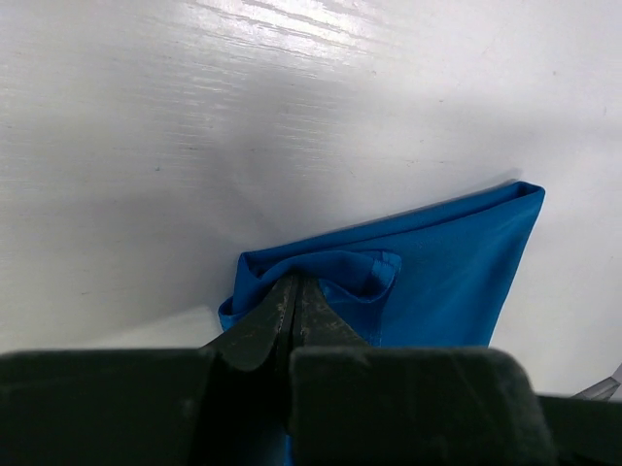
depth of the point at (428, 216)
(Unit: cm) Round it. Don't use digits. seventeen centimetres
Check whether the distance from the camera to the cloth at (321, 267) is below 10 centimetres. (Y/N) N
how far away is the point at (308, 256) from the camera in this shot
(Unit: cm) Round it. Don't use digits. fifteen centimetres
Estimate depth: the point at (420, 32). (Unit: cm) Round it. Don't use digits. thirteen centimetres
For the point at (431, 28) and the point at (564, 348), whose distance to the camera is larger? the point at (564, 348)
